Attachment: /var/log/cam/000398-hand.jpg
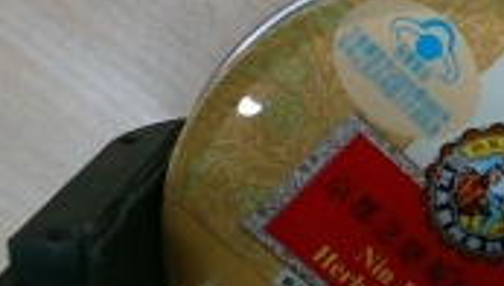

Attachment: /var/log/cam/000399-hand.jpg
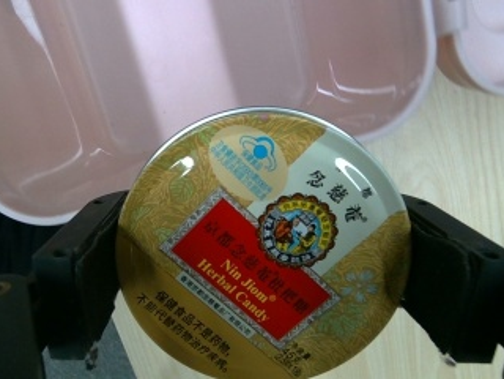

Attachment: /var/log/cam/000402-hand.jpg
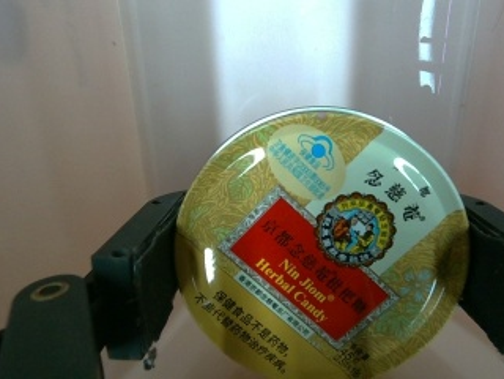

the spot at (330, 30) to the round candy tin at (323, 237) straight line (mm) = 101
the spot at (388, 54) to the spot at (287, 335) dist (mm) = 119
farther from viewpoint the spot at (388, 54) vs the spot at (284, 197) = spot at (388, 54)
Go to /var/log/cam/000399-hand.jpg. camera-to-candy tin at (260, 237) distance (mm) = 71
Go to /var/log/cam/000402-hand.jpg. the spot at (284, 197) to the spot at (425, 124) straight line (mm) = 109
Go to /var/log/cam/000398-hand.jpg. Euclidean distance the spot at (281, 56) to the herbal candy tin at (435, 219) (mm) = 24
